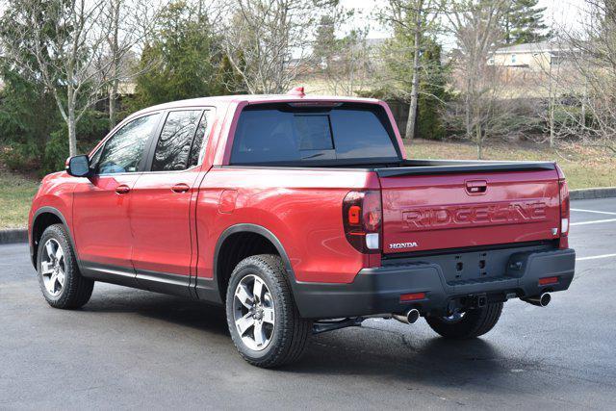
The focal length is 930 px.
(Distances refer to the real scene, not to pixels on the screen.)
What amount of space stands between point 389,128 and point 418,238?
2032 mm

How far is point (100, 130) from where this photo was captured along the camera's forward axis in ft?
86.5

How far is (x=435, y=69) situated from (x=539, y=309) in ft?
110

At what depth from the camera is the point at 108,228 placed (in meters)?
7.70

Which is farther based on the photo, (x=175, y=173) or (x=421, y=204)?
(x=175, y=173)

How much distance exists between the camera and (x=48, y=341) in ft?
23.1

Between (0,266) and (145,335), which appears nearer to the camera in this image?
(145,335)

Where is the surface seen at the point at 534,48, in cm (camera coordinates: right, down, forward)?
(1857, -1285, 7656)

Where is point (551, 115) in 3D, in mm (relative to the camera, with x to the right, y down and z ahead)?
(10079, -3752, 38750)

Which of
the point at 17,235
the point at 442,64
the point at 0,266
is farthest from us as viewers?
the point at 442,64

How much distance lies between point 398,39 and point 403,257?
3795 cm

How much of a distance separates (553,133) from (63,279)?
3287 cm

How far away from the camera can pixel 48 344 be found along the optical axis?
22.8ft

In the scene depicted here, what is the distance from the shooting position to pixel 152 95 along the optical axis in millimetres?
28656

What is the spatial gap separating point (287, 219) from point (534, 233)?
1.67 m

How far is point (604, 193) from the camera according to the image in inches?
887

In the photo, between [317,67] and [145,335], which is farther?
[317,67]

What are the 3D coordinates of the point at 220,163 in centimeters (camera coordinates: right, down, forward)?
(-62, -30, 666)

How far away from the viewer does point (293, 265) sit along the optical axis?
232 inches

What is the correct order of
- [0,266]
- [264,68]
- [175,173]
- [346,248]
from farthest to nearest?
[264,68] → [0,266] → [175,173] → [346,248]

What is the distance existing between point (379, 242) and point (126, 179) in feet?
9.04

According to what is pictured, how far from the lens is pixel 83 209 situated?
7.97 metres

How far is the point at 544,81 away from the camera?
1631 inches
